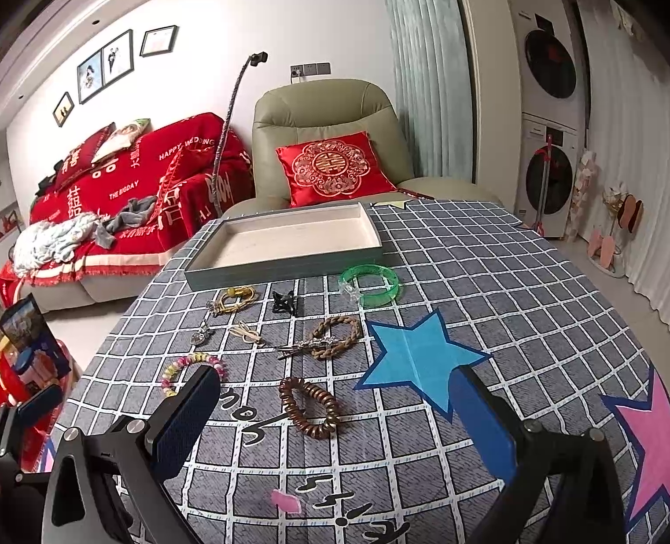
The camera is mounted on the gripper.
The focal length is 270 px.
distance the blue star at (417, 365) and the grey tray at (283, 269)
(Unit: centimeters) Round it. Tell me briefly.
It comes to 22 centimeters.

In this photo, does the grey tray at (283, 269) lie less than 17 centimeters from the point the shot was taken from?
nope

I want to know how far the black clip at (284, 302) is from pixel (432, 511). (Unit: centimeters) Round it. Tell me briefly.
Roughly 26 centimeters.

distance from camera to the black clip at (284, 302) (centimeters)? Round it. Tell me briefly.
About 31 centimeters from the camera.

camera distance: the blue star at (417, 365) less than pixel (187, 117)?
yep

